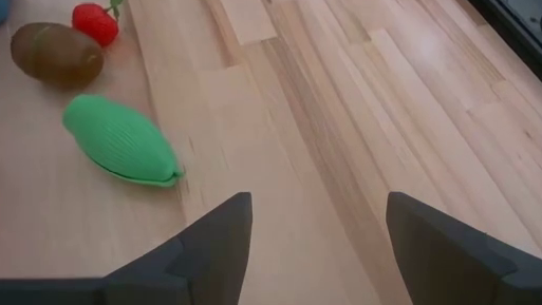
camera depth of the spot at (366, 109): 31.6 cm
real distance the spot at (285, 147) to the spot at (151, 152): 10.7 cm
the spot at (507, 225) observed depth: 27.0 cm
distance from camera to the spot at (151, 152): 24.6 cm
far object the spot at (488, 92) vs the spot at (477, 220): the spot at (488, 92)
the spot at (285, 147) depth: 29.2 cm
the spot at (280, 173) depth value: 28.0 cm
